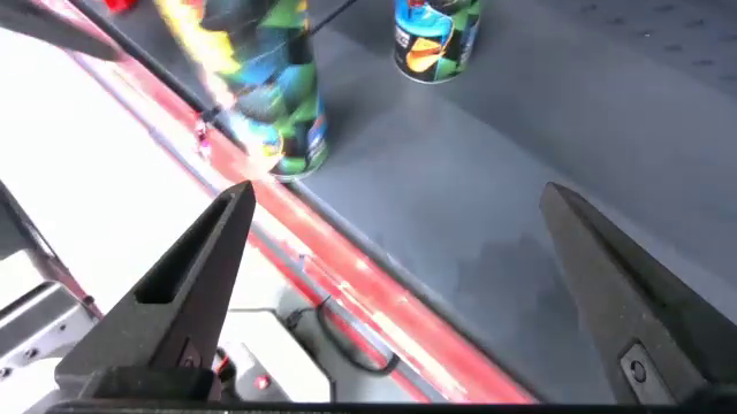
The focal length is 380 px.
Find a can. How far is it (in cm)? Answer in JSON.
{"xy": [435, 29], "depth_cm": 26.9}
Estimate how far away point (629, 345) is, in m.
0.083
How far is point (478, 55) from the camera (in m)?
0.336
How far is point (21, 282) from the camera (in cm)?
38.4
